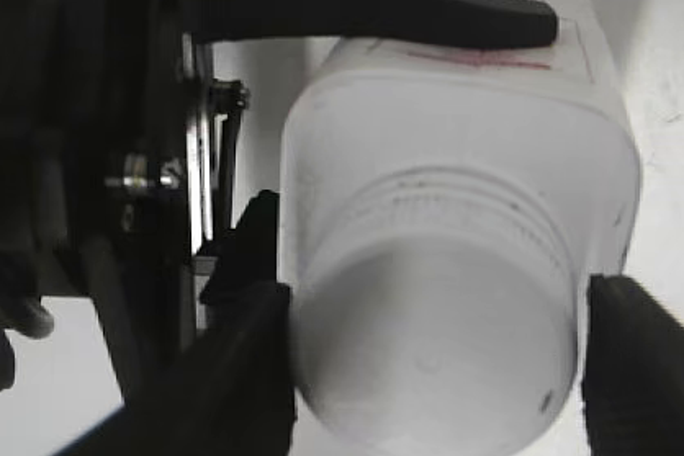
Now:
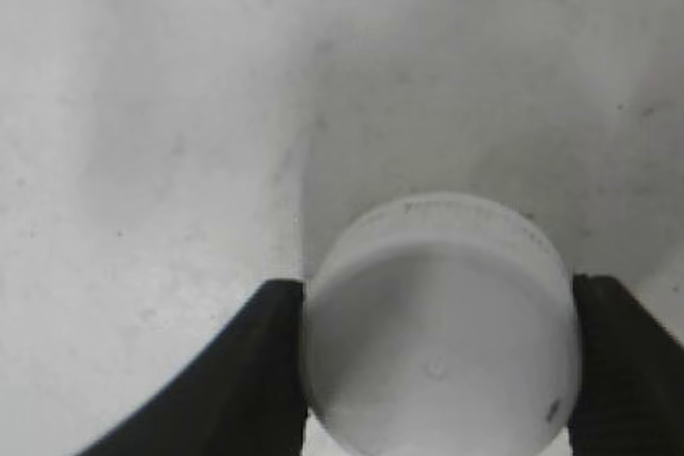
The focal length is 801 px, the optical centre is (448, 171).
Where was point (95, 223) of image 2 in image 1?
out of view
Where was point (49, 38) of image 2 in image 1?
out of view
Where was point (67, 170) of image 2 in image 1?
out of view
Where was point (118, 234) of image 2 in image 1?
out of view
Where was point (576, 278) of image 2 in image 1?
on the gripper
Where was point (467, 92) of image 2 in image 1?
out of view
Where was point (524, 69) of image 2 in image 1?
out of view
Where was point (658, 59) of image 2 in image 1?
out of view
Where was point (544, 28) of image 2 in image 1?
out of view
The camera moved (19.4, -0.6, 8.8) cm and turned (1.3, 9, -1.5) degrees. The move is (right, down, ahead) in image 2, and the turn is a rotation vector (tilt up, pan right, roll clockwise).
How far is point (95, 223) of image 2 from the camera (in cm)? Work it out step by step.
In image 1: out of view, so can't triangulate
Depth by eye ≈ 12.8 cm
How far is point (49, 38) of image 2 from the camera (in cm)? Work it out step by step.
In image 1: out of view, so can't triangulate
Depth by eye ≈ 11.7 cm
